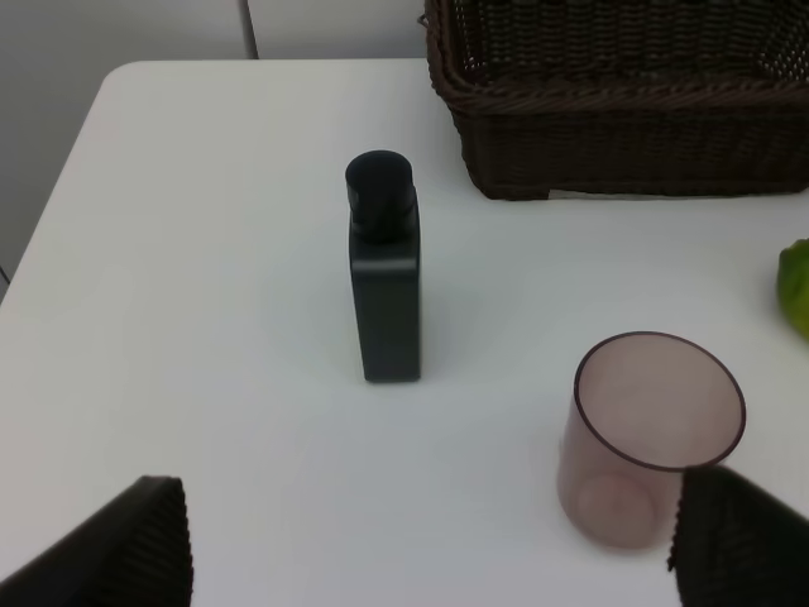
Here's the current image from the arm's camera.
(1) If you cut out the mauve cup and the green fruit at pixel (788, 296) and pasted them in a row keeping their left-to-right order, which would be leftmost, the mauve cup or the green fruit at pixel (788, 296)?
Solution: the mauve cup
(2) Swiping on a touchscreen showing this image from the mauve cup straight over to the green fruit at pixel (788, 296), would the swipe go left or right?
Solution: right
